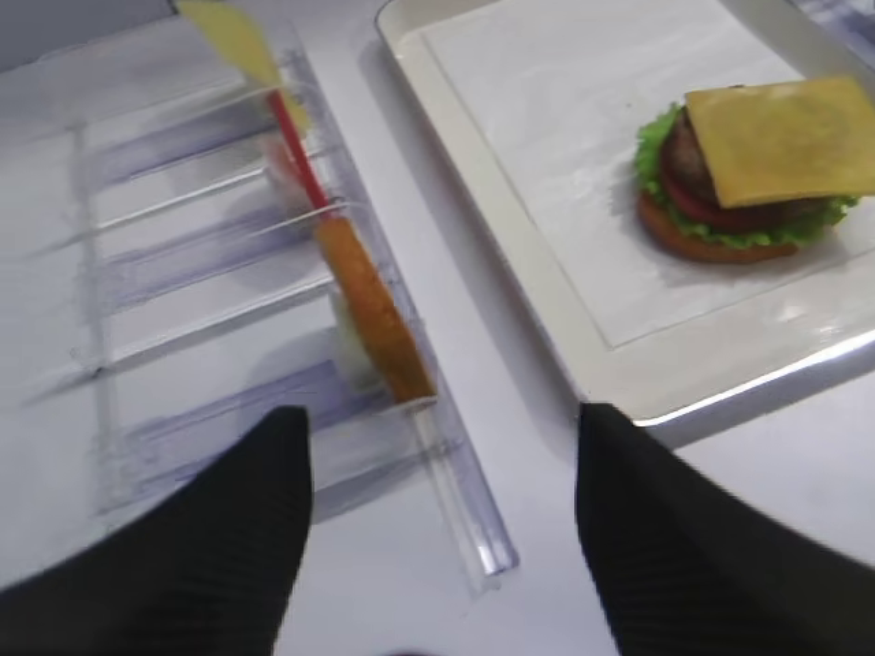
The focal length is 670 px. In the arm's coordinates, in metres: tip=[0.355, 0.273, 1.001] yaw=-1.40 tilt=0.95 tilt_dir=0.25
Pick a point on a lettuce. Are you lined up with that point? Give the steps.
Lettuce: at (800, 233)
Spot straight below the gripper: (490, 610)
Error right in the image ≈ 0.168 m
Error up in the image ≈ 0.168 m
Image right, in the arm's axes = (cos(yaw), sin(yaw)) = (cos(-1.40), sin(-1.40)) = (0.170, -0.985)
Image up, in the arm's axes = (-sin(yaw), cos(yaw)) = (0.985, 0.170)
Move = error right × image right + error up × image up = 0.168 × (0.170, -0.985) + 0.168 × (0.985, 0.170) = (0.194, -0.137) m
New position = tip + move = (0.355, 0.273) + (0.194, -0.137) = (0.549, 0.136) m
Distance to move = √(0.194² + (-0.137)²) = 0.237 m
Lined up (within 0.02 m)? 0.237 ≥ 0.02, so no
